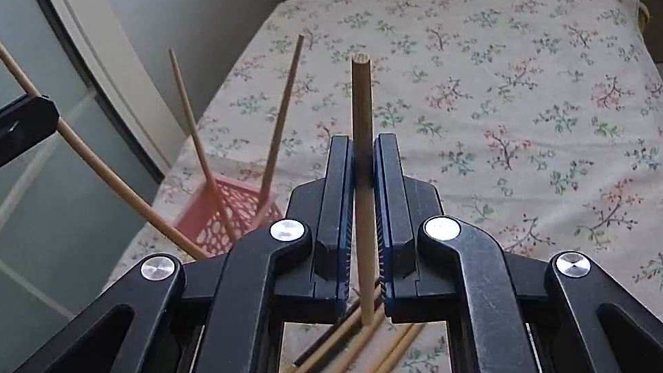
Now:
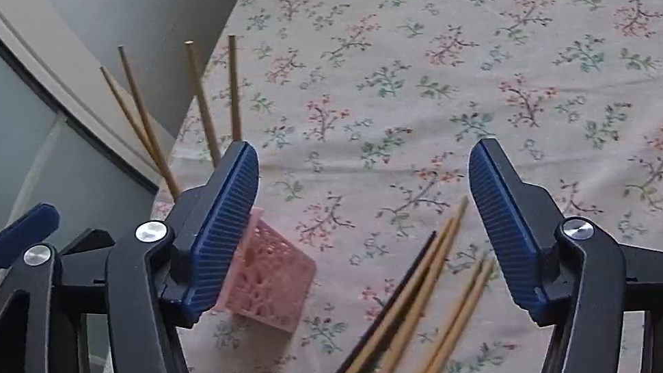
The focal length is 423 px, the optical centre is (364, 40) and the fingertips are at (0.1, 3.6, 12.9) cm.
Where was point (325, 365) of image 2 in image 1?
[301, 340]
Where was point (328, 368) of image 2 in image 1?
[303, 343]
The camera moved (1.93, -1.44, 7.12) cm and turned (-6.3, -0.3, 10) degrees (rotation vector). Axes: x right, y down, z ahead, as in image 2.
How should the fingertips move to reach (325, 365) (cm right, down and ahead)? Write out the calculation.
In image 1: (301, 340)
Lens distortion: too large to triangulate
Estimated depth: about 24.4 cm
Right of the camera: about -2.9 cm
Down from the camera: about 24.1 cm
From the fingertips = (right, down, depth) - fingertips = (-2.9, 24.1, 24.4) - (0.1, 3.6, 12.9) = (-3.0, 20.5, 11.5) cm
Would the fingertips close on that exact spot? no
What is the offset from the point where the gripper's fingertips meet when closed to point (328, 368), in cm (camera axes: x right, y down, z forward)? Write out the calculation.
In image 1: (303, 343)
Lens distortion: too large to triangulate
Estimated depth: about 24.2 cm
Right of the camera: about -2.7 cm
Down from the camera: about 24.2 cm
From the fingertips = (right, down, depth) - fingertips = (-2.7, 24.2, 24.2) - (0.1, 3.6, 12.9) = (-2.8, 20.6, 11.3) cm
Would the fingertips close on that exact spot? no
